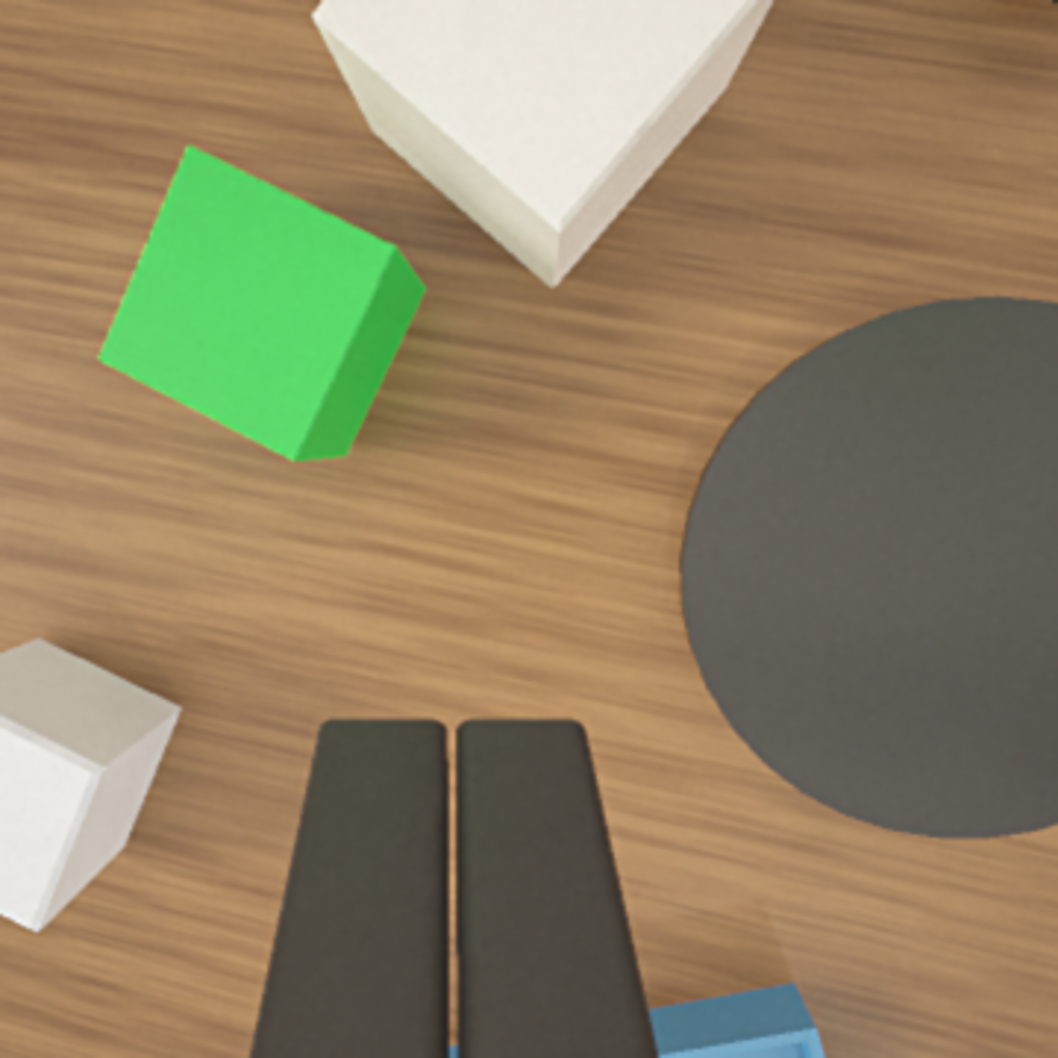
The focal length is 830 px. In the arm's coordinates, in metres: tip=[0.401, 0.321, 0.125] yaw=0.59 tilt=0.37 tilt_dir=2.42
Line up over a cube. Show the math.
Cube: at (263, 310)
Spot straight below the gripper: (490, 616)
Offset right in the image: about -0.032 m
Offset up in the image: about 0.055 m
Image right, in the arm's axes = (cos(yaw), sin(yaw)) = (cos(0.59), sin(0.59)) = (0.831, 0.556)
Image up, in the arm's axes = (-sin(yaw), cos(yaw)) = (-0.556, 0.831)
Move = offset right * image right + offset up * image up = -0.032 * (0.831, 0.556) + 0.055 * (-0.556, 0.831) = (-0.057, 0.028) m
New position = tip + move = (0.401, 0.321) + (-0.057, 0.028) = (0.344, 0.349) m
Distance to move = sqrt((-0.057)^2 + 0.028^2) = 0.064 m
Already lined up (within 0.02 m)? 0.064 >= 0.02, so no
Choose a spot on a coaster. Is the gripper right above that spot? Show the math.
Coaster: at (977, 568)
Spot straight below the gripper: (490, 616)
Offset right in the image: about 0.087 m
Offset up in the image: about 0.011 m
Image right, in the arm's axes = (cos(yaw), sin(yaw)) = (cos(0.59), sin(0.59)) = (0.831, 0.556)
Image up, in the arm's axes = (-sin(yaw), cos(yaw)) = (-0.556, 0.831)
Move = offset right * image right + offset up * image up = 0.087 * (0.831, 0.556) + 0.011 * (-0.556, 0.831) = (0.066, 0.058) m
New position = tip + move = (0.401, 0.321) + (0.066, 0.058) = (0.467, 0.379) m
Distance to move = sqrt(0.066^2 + 0.058^2) = 0.088 m
Lined up (within 0.02 m)? 0.088 >= 0.02, so no
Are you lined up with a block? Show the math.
Block: at (539, 101)
Spot straight below the gripper: (490, 616)
Offset right in the image: about 0.010 m
Offset up in the image: about 0.079 m
Image right, in the arm's axes = (cos(yaw), sin(yaw)) = (cos(0.59), sin(0.59)) = (0.831, 0.556)
Image up, in the arm's axes = (-sin(yaw), cos(yaw)) = (-0.556, 0.831)
Move = offset right * image right + offset up * image up = 0.010 * (0.831, 0.556) + 0.079 * (-0.556, 0.831) = (-0.036, 0.071) m
New position = tip + move = (0.401, 0.321) + (-0.036, 0.071) = (0.365, 0.392) m
Distance to move = sqrt((-0.036)^2 + 0.071^2) = 0.080 m
Lined up (within 0.02 m)? 0.080 >= 0.02, so no
